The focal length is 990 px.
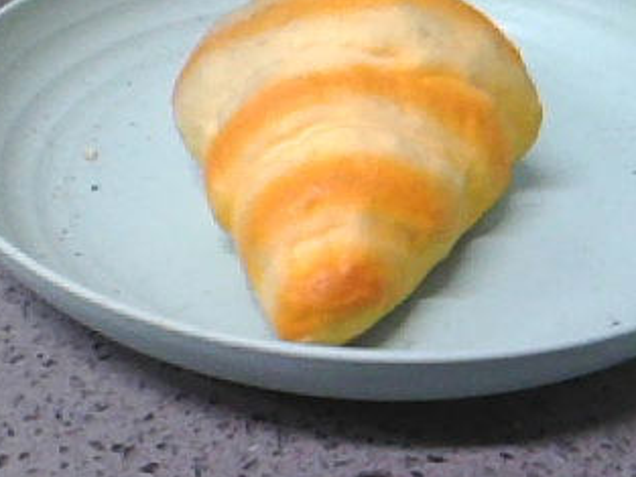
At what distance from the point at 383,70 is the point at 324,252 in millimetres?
44

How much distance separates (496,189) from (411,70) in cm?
3.4

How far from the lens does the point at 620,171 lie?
248mm

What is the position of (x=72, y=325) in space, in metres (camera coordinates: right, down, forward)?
(-0.050, 0.018, 0.203)

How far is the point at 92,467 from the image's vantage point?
6.78 inches

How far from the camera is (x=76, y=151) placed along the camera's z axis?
9.90 inches

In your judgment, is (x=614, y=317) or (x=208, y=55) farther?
(x=208, y=55)

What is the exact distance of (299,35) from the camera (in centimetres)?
21.1

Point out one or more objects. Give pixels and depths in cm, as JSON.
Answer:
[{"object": "bread", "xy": [356, 132], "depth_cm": 19.7}]

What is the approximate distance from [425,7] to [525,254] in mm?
58

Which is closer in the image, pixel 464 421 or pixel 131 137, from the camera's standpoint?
pixel 464 421

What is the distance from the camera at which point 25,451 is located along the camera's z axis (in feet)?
0.57

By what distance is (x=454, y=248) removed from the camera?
22.3cm

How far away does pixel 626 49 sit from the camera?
0.28m

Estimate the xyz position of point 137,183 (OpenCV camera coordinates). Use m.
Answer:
(-0.043, -0.013, 0.242)

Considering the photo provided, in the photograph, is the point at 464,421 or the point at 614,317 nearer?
the point at 464,421

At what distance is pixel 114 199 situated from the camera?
0.24 metres

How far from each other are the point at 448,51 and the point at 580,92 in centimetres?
8.4
